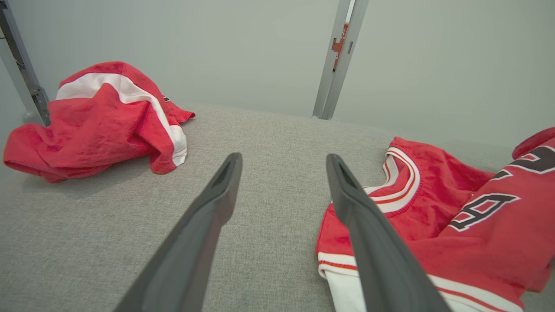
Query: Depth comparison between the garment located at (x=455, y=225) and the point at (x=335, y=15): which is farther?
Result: the point at (x=335, y=15)
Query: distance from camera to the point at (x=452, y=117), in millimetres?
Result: 761 mm
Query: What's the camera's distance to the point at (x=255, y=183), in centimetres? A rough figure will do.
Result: 25 cm
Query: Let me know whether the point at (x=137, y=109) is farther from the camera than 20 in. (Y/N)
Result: N
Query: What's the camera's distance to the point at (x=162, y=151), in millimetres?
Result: 234 mm
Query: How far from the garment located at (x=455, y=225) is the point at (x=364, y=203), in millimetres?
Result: 199 mm
